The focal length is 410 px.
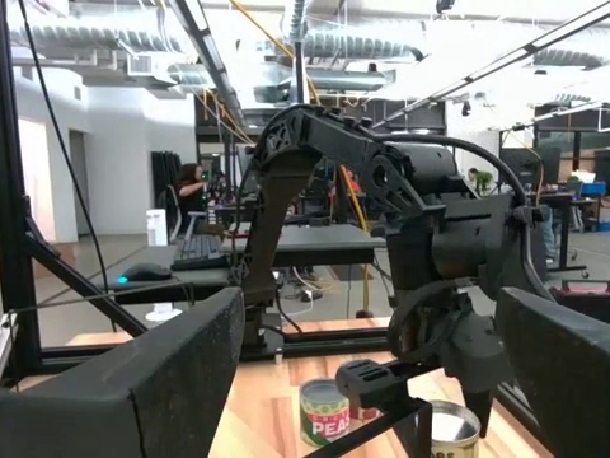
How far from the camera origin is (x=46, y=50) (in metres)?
4.418

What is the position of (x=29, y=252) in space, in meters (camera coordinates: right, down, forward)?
(-0.440, 0.038, 0.689)

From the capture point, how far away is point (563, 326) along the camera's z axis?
0.251ft

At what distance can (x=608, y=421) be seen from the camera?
0.066 metres

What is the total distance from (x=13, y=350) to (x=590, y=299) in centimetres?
294.2

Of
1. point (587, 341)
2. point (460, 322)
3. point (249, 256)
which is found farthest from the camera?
point (249, 256)

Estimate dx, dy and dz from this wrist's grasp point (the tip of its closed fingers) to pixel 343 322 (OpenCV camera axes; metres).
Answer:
(0.067, 0.185, 0.782)

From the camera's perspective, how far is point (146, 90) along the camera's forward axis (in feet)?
17.651

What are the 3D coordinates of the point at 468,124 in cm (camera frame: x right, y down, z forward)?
(216.5, -138.9, 525.8)

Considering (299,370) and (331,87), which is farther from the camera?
(331,87)

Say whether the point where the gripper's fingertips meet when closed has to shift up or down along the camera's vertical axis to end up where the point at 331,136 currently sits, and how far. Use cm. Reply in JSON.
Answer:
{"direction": "up", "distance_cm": 11.6}

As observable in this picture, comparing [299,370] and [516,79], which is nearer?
[299,370]

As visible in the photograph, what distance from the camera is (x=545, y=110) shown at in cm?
513.6

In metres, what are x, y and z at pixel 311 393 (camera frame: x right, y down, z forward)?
(0.010, 0.210, 0.520)

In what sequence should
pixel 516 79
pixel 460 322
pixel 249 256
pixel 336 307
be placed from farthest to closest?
pixel 516 79 → pixel 336 307 → pixel 249 256 → pixel 460 322

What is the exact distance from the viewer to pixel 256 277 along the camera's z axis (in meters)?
0.687

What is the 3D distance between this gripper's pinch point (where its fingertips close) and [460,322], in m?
0.248

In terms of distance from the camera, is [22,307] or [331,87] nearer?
[22,307]

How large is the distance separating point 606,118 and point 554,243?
86.12 inches

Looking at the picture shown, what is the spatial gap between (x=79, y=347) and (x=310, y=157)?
22.55 inches

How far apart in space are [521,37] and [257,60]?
298.2cm

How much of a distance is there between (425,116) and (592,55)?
2036 millimetres

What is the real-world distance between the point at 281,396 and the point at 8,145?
572mm

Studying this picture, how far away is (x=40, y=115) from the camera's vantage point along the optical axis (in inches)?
200.87

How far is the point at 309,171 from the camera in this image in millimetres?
567

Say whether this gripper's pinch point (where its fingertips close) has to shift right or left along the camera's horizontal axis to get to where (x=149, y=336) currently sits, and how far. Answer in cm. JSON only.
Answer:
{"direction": "left", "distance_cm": 4.7}

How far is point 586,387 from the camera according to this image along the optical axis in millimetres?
71
